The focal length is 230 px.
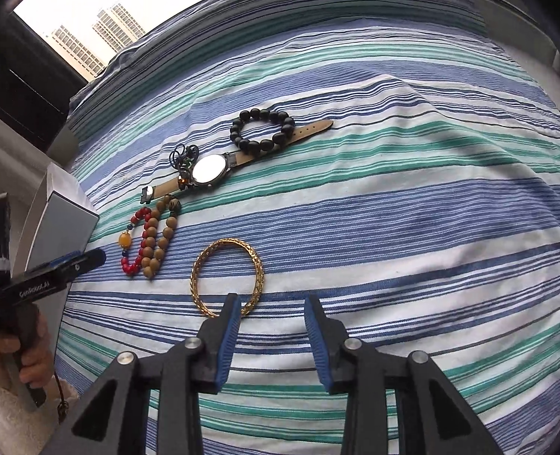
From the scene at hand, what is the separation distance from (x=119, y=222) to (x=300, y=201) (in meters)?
0.25

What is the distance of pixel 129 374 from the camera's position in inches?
2.04

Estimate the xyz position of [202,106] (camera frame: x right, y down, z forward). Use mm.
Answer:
(-110, -177, 285)

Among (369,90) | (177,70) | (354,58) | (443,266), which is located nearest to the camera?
(443,266)

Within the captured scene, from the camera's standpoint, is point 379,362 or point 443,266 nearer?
point 379,362

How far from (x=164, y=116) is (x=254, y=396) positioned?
0.40 metres

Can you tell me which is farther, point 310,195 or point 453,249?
point 310,195

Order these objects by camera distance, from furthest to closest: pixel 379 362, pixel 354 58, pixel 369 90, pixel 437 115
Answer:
pixel 354 58, pixel 369 90, pixel 437 115, pixel 379 362

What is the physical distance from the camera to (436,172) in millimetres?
150

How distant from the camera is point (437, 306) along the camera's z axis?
0.12 m

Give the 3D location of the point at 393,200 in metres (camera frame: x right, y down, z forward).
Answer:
(0.085, -0.021, 0.155)

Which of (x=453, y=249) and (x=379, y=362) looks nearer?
(x=379, y=362)

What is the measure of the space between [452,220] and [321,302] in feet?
0.38

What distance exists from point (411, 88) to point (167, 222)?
292 millimetres

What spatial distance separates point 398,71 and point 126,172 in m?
0.41

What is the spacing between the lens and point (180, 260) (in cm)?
19.6

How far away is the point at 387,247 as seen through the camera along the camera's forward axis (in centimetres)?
14.5

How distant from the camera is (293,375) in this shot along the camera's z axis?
131mm

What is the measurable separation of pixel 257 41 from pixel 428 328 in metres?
0.51

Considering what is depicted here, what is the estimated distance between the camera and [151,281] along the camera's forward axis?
19.9 centimetres

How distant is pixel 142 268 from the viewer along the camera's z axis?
210 mm

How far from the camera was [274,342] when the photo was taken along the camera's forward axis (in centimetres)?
14.4

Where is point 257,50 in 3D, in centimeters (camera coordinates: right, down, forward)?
(-3.7, -31.9, 31.8)
